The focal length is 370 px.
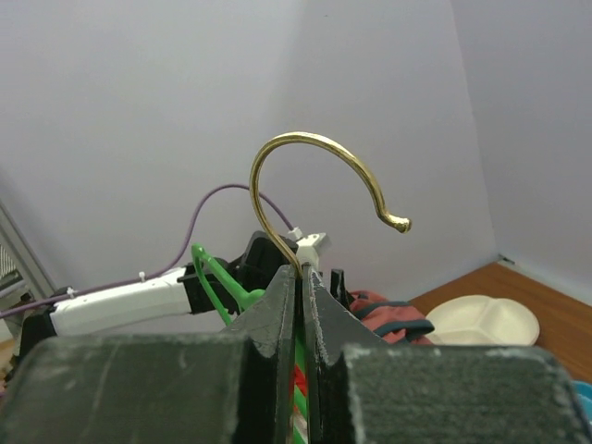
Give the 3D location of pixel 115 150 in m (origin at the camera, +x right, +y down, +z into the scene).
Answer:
(-0.379, -0.156, 0.728)

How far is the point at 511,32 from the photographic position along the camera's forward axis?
0.698 metres

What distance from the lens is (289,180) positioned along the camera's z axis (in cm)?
82.4

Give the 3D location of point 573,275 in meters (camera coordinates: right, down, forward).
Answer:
(0.582, 0.102, 0.773)

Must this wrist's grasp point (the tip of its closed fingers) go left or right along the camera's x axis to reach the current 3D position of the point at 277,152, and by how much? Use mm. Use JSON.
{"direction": "left", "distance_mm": 54}

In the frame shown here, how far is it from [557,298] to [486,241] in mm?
257

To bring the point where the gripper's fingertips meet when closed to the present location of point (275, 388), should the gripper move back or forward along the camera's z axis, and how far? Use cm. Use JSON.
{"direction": "back", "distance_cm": 9.9}

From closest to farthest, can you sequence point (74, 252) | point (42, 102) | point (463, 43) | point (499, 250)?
point (42, 102) → point (74, 252) → point (463, 43) → point (499, 250)

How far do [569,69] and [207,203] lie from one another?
724mm

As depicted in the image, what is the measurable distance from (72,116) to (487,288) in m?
0.981

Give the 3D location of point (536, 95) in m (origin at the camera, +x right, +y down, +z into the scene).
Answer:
(0.454, -0.257, 0.701)

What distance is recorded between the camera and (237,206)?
81.2cm

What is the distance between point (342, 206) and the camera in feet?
2.851

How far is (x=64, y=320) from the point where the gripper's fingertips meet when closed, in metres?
0.468

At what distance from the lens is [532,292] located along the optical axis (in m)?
0.802

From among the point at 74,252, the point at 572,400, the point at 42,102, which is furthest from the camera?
the point at 74,252

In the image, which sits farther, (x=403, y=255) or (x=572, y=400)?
(x=403, y=255)

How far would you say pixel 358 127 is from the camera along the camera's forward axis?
82.9 cm

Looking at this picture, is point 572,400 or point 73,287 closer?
point 572,400

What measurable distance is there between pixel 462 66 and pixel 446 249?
1.486 feet

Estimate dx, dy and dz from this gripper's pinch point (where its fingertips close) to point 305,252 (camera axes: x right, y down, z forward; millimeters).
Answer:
(5, 17, 346)

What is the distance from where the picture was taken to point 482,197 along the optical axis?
951 mm

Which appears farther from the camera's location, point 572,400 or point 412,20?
point 412,20

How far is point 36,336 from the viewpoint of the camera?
466mm

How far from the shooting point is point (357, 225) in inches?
35.03

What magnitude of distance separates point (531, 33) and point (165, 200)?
78.2 centimetres

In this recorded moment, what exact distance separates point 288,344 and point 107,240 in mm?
806
